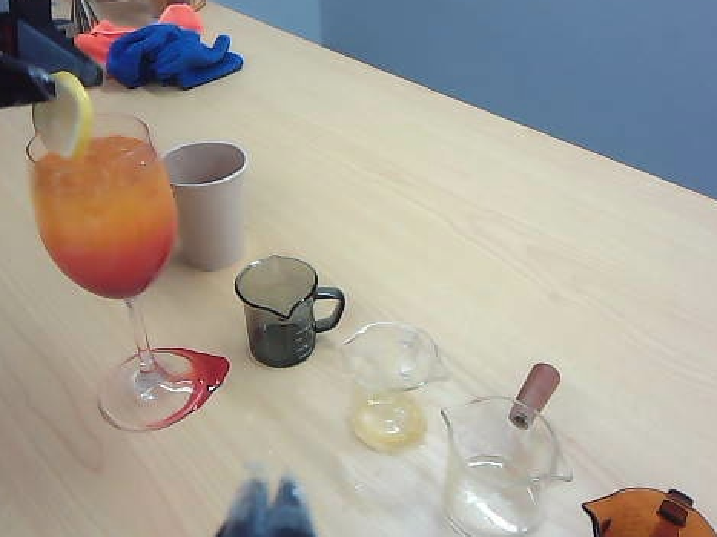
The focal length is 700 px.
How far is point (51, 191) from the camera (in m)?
0.38
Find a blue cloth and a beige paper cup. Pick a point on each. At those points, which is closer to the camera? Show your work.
Blue cloth: at (165, 52), depth ≈ 90.1 cm
Beige paper cup: at (204, 169), depth ≈ 61.0 cm
Compare the depths: 61.0 < 90.1
Answer: beige paper cup
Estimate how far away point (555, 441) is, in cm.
44.7
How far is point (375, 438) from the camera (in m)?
0.46
